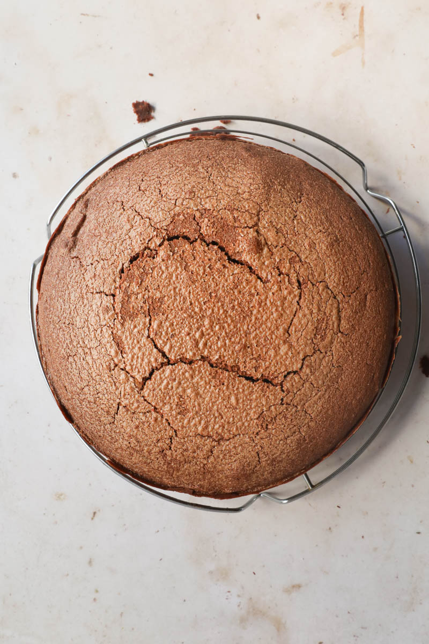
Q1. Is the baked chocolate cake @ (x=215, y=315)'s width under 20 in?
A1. yes

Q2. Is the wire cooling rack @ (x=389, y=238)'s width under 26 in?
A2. yes

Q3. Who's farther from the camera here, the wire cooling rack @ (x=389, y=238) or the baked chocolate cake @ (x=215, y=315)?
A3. The wire cooling rack is deeper.

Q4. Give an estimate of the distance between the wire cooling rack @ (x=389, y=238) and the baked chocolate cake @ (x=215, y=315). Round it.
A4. Estimated: 19 cm.

